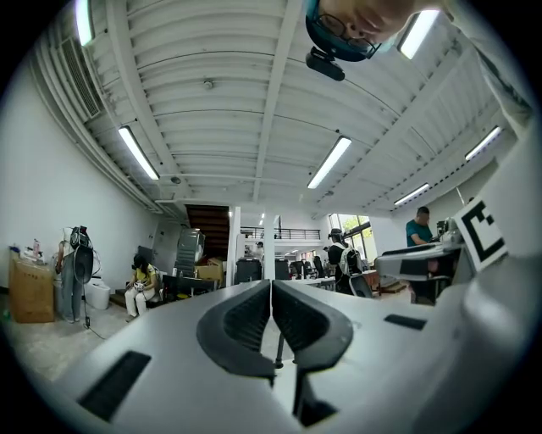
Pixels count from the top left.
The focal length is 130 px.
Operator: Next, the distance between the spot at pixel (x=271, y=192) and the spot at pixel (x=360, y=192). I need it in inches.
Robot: 98.5 inches or so.
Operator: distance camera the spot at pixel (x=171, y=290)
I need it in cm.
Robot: Close to 207.5 centimeters.
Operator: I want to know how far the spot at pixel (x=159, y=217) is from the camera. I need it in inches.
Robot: That's 143.1 inches.
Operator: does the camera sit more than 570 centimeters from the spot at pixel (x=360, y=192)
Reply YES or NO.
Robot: NO.
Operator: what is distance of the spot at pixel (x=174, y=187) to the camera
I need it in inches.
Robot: About 108.7 inches.
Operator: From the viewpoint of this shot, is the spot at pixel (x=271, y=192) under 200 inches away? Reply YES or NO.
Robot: YES.
